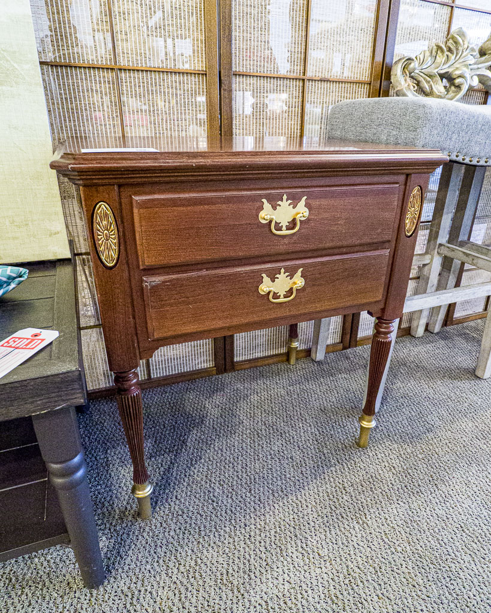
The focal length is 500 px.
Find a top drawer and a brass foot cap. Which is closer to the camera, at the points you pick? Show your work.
Top drawer: pixel (257, 225), depth: about 76.3 cm
Brass foot cap: pixel (143, 498), depth: about 89.1 cm
Compare the depths: 76.3 < 89.1
Closer: top drawer
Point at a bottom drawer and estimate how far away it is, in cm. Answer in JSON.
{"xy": [266, 305], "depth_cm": 82.6}
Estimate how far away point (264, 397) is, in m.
1.264
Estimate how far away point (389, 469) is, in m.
1.033
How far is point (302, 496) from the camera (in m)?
0.960
